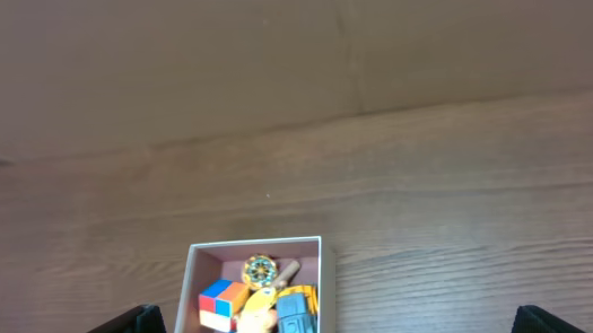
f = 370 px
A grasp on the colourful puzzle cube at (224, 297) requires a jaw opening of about 0.06 m.
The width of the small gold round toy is 0.05 m.
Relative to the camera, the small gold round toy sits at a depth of 0.54 m.
